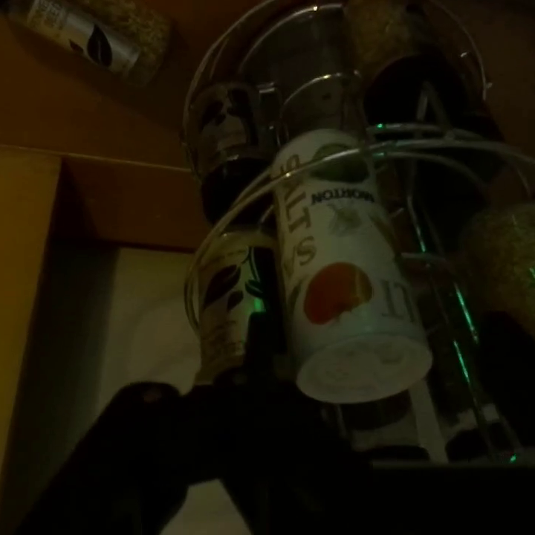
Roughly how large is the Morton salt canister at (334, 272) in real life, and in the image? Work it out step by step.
Actual size ≈ 7.8 cm
Edge pixels: (305, 174), (373, 400)
Size in pixels = √((373 - 305)² + (400 - 174)²) = 236 px
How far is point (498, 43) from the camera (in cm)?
33.9
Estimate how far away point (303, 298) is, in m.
0.164
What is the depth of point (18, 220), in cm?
33.7
